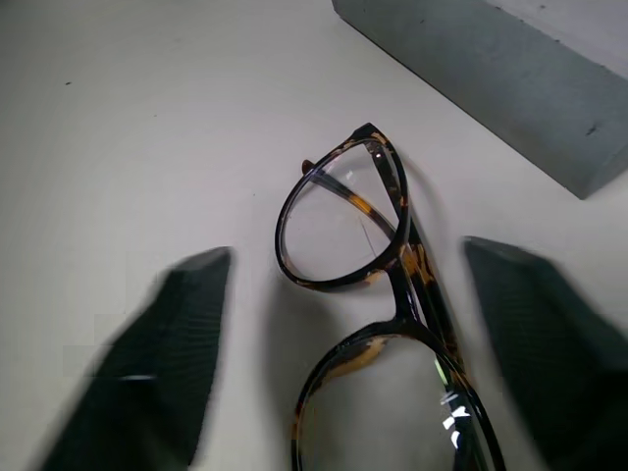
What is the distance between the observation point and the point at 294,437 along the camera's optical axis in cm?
10.5

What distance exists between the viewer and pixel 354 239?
0.456 feet

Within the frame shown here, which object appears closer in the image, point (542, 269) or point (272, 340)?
point (542, 269)

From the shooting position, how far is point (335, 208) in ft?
0.49

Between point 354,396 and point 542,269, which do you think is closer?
point 542,269

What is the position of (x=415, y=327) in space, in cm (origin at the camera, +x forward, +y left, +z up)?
(11.7, -3.1, -2.9)

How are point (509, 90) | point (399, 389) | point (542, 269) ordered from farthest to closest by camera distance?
point (509, 90) > point (399, 389) > point (542, 269)

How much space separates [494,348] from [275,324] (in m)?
0.07

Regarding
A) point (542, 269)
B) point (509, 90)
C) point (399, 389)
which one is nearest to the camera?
point (542, 269)

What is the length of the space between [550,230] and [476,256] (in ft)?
0.17

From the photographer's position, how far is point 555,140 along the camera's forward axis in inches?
5.05

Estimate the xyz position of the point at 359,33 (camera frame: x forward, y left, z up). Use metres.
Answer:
(0.209, -0.026, 0.107)

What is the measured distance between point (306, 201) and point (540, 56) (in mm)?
89

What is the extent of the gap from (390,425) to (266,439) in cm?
3.4

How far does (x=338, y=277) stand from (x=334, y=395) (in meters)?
0.04

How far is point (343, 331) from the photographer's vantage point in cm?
12.1

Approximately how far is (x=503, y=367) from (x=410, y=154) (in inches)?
3.74

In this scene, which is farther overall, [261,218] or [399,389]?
[261,218]

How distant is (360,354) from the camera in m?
0.12

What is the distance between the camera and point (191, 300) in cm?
7.4

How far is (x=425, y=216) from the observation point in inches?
5.46

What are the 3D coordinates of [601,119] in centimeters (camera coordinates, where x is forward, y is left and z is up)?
(11.0, -8.3, 3.2)

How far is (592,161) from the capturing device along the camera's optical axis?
0.12 meters
